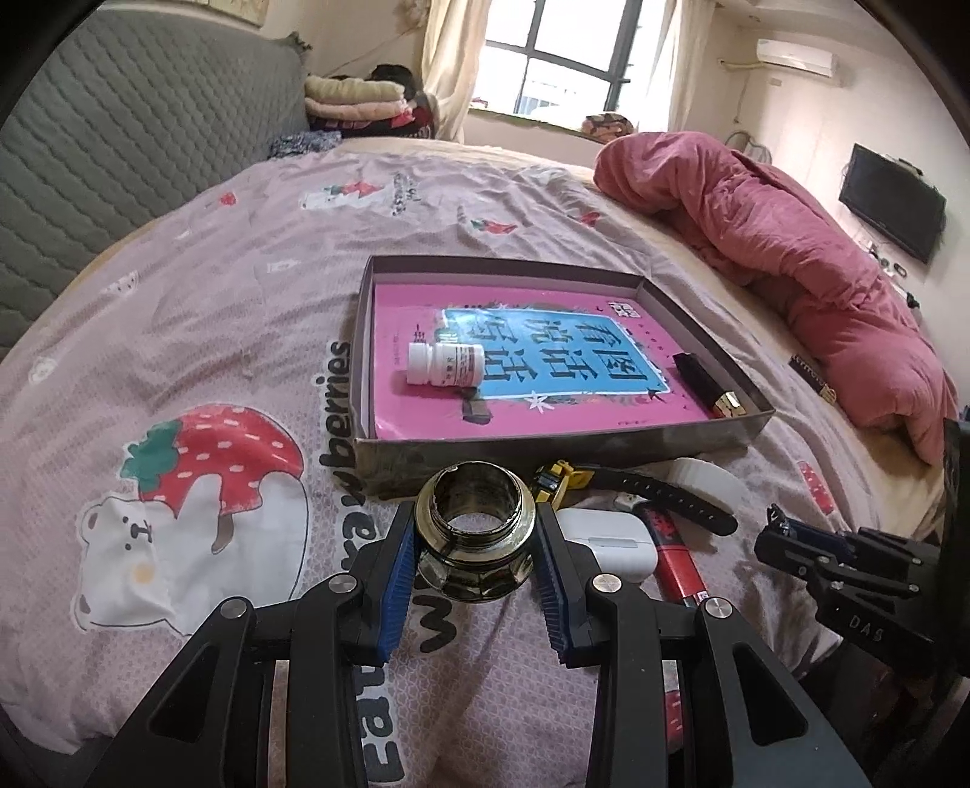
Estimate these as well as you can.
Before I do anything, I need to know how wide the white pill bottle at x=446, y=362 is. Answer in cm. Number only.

2.6

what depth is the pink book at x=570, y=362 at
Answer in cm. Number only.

27.9

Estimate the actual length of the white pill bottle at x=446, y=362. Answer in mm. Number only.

46

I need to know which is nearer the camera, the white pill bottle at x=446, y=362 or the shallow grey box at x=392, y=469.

shallow grey box

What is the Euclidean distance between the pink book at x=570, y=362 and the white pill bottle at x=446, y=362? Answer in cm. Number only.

10.6

